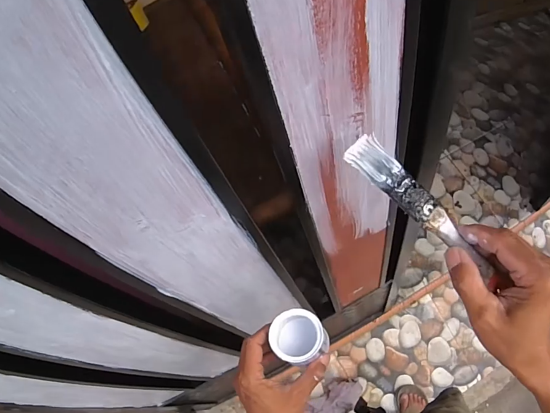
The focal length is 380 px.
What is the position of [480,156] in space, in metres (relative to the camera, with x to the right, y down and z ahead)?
(0.851, -0.228, 1.420)

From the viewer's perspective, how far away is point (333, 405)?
3.779ft

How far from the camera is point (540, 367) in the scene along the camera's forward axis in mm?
209

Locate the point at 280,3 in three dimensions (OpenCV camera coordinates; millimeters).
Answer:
(0, -107, 179)

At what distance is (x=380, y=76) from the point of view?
0.854 ft

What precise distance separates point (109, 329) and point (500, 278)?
0.39m

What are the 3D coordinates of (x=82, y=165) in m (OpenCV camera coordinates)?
(-0.114, -0.026, 0.203)

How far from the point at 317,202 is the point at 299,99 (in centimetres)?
14.5

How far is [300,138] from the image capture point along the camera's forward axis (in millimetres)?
281

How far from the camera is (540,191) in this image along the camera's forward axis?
4.149ft

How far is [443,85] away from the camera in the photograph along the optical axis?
30.9 cm

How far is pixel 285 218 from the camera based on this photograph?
498 mm

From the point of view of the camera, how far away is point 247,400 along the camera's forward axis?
36.1 centimetres

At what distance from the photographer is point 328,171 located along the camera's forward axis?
33.5 cm
